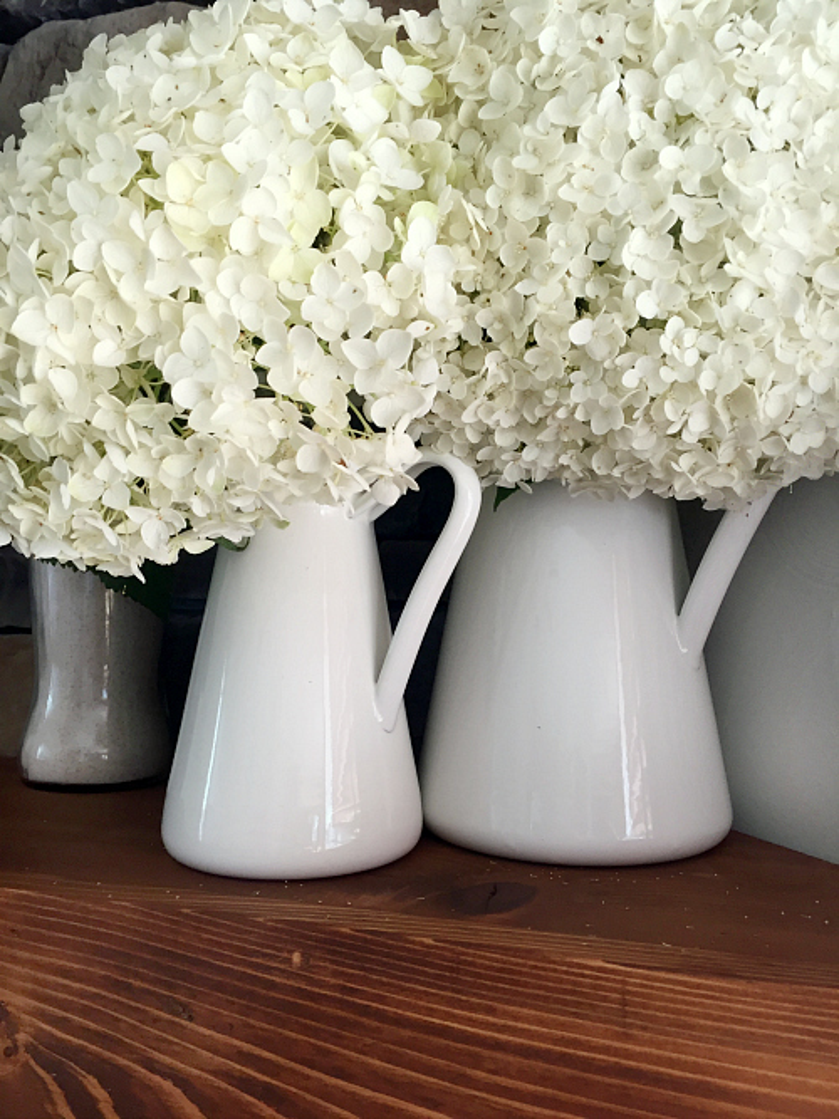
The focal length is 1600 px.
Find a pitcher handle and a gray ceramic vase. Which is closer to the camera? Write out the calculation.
Pitcher handle: pixel (423, 582), depth ≈ 79.4 cm
Gray ceramic vase: pixel (93, 685), depth ≈ 93.8 cm
Comparison: 79.4 < 93.8
Closer: pitcher handle
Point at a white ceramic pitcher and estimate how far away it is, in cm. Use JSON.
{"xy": [307, 700], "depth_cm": 78.5}
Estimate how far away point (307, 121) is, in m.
0.699
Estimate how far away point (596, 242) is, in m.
0.726
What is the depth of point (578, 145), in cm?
71.3
